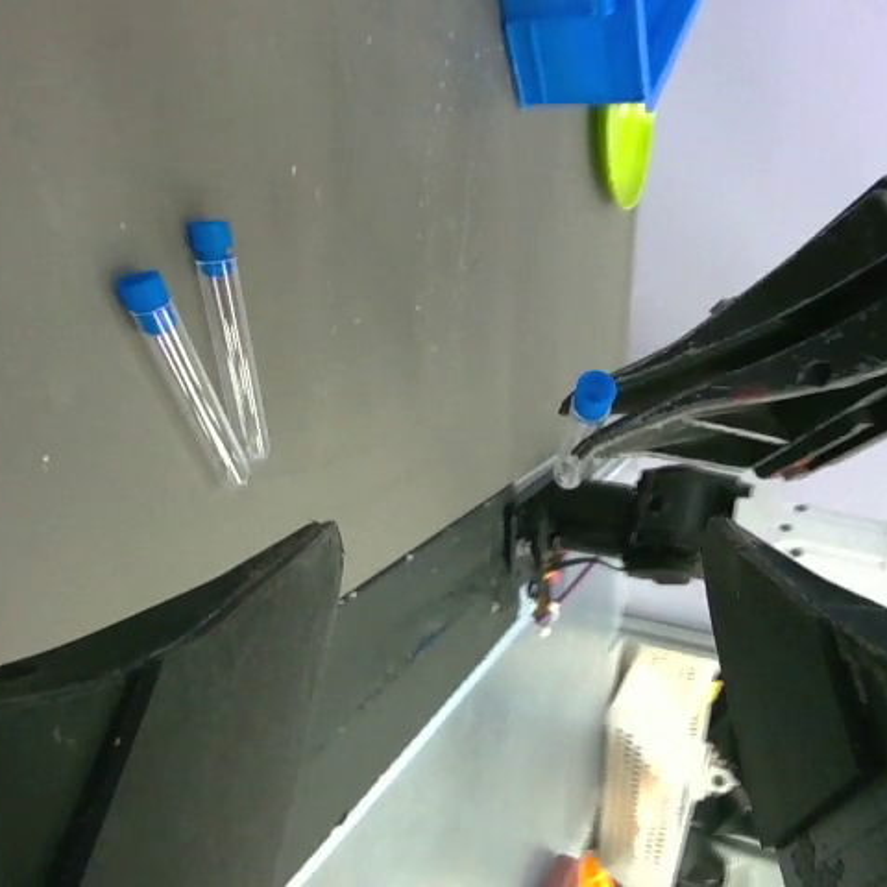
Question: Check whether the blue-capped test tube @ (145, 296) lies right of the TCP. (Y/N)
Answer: N.

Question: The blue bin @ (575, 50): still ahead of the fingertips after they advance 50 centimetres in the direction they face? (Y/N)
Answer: N.

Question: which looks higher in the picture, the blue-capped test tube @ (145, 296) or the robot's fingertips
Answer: The blue-capped test tube @ (145, 296).

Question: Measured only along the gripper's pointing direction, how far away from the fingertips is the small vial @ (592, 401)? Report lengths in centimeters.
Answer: 7.3 centimetres.

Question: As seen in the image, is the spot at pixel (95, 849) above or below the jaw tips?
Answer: Below.

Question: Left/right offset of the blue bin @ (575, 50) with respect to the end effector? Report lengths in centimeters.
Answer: Right: 3.1 centimetres.

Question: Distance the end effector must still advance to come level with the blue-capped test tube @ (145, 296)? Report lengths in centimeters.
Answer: 8.7 centimetres.

